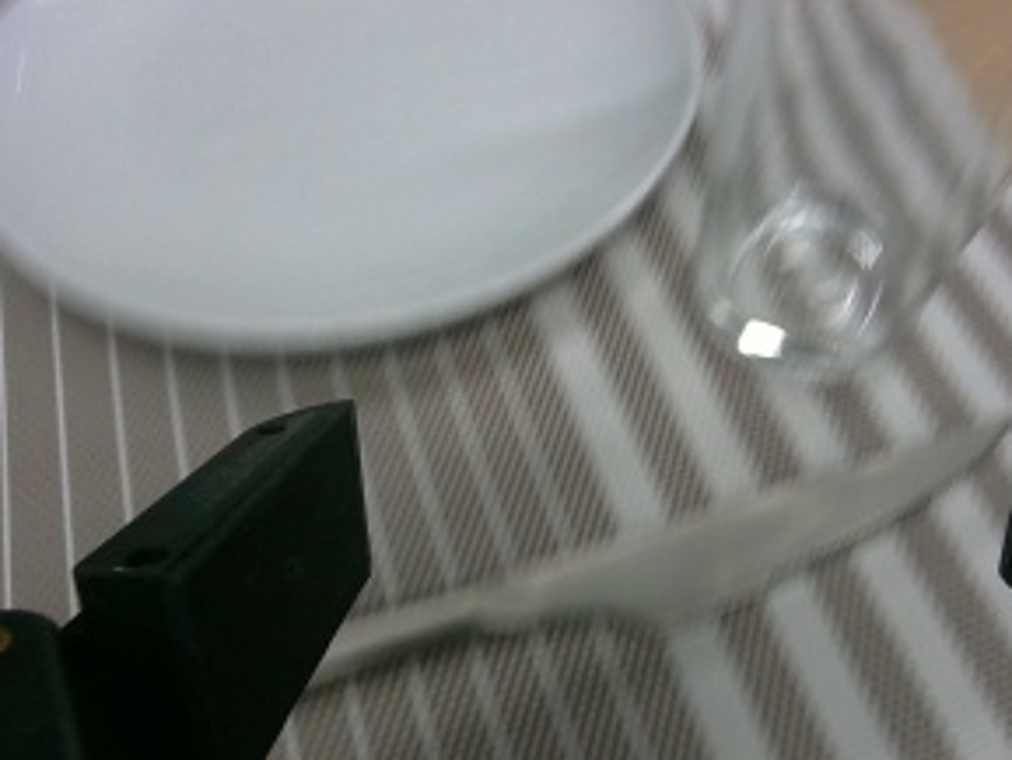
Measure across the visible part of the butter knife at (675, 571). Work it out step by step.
Physical size ≈ 1.9 cm
Endpoints: (662, 531), (690, 618)
Size in pixels = √((690 - 662)² + (618 - 531)²) = 91 px
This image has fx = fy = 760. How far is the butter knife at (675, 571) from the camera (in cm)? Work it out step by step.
Distance = focal length × physical size / size in pixels = 760 × 1.9 / 91 = 15.9 cm
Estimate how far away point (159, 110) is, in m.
0.214
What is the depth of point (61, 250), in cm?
18.1
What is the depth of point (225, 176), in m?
0.205
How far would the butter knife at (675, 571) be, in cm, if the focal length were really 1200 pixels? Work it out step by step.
Distance = focal length × physical size / size in pixels = 1200 × 1.9 / 91 = 25.1 cm
